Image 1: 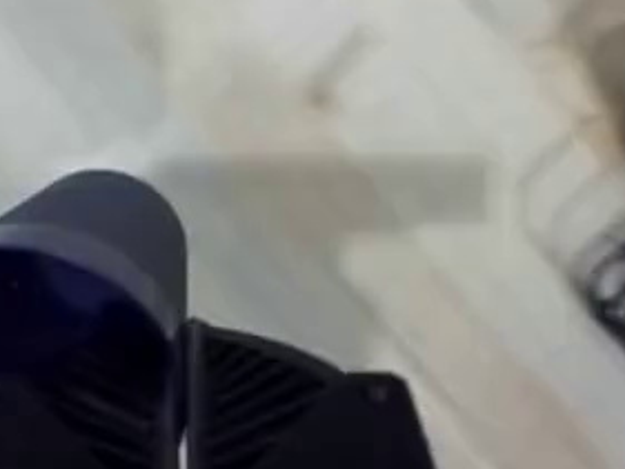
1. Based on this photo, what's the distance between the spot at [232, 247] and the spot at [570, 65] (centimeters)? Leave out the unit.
18.9
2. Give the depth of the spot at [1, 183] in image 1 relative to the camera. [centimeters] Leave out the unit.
39.7
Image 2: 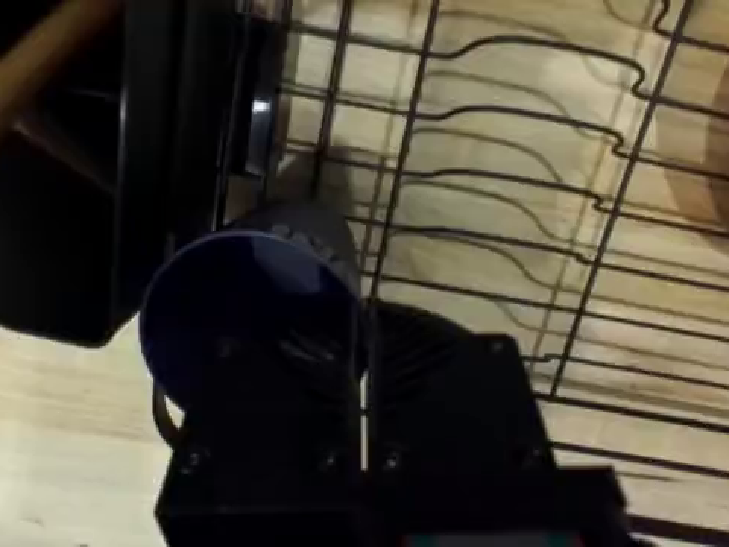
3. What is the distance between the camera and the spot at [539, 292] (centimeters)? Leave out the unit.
31.0
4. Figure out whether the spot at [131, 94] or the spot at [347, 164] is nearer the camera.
spot at [131, 94]
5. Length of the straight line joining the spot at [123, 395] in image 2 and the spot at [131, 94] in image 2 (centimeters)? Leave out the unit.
23.1
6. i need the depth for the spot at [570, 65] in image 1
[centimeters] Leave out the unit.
43.3
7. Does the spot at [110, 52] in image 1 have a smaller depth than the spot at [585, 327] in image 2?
no
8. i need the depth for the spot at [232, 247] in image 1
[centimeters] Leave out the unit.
41.8
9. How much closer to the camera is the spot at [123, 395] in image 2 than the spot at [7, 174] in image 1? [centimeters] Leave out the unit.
6.5
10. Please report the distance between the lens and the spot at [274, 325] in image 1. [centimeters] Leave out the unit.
42.6
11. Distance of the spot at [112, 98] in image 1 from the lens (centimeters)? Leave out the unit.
40.1
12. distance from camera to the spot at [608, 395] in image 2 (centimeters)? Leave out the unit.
33.2
